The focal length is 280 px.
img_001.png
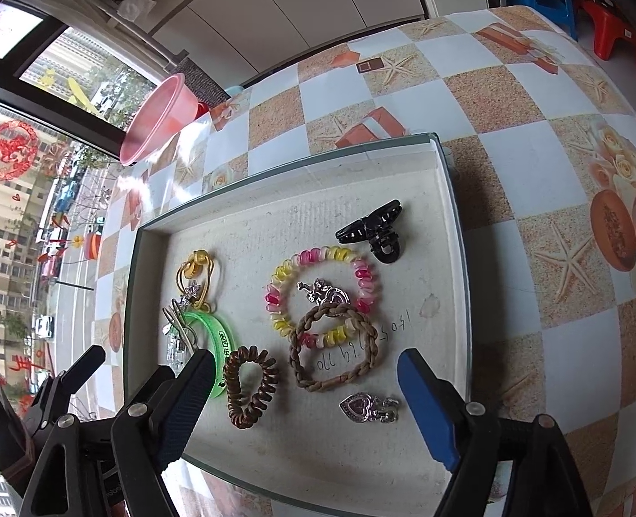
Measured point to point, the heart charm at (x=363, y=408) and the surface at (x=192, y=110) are 99.4 cm apart.
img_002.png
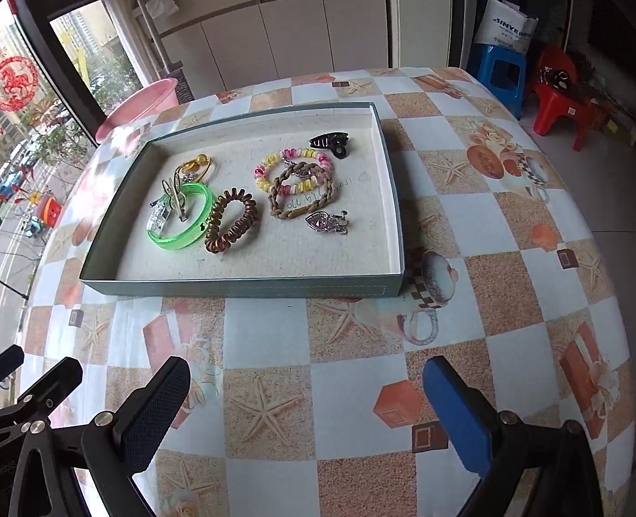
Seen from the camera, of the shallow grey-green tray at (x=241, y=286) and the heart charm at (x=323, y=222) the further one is the heart charm.
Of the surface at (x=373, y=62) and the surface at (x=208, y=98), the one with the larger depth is the surface at (x=373, y=62).
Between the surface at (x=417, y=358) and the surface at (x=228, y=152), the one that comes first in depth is the surface at (x=417, y=358).
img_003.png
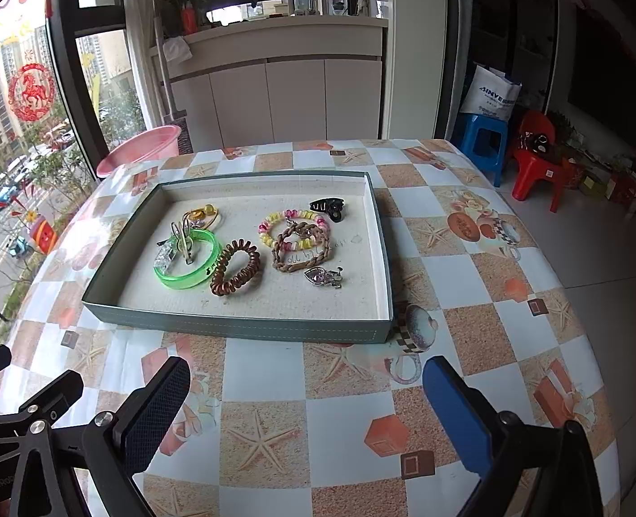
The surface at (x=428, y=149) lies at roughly 47.4 cm from the camera.
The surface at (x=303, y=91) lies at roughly 123.2 cm from the camera.
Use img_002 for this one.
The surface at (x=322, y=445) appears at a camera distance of 14.7 cm.
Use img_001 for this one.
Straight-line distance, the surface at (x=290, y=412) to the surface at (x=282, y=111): 26.3 cm.
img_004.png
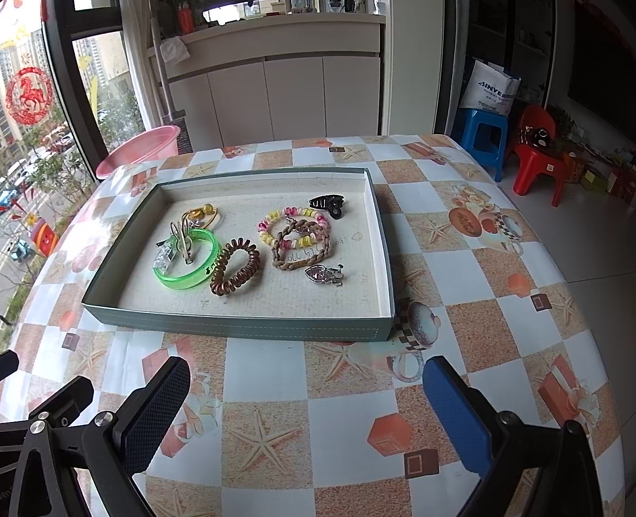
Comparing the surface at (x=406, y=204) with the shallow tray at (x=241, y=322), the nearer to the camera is the shallow tray at (x=241, y=322).
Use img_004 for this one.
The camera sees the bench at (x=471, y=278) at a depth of 24.9 cm.
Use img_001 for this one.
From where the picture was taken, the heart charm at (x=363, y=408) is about 13.9 cm away.
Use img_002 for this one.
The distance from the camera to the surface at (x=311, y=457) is 14.4 cm.
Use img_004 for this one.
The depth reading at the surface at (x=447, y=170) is 38.8 cm.
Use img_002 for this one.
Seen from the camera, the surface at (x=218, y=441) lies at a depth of 15.3 cm.
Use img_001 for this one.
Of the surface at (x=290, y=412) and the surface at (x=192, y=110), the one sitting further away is the surface at (x=192, y=110).
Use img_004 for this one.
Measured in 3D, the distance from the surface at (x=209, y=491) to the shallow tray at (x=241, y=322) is 13.0 cm.
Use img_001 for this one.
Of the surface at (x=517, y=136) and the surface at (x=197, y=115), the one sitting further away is the surface at (x=197, y=115).
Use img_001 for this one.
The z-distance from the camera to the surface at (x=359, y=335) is 15.6 cm.
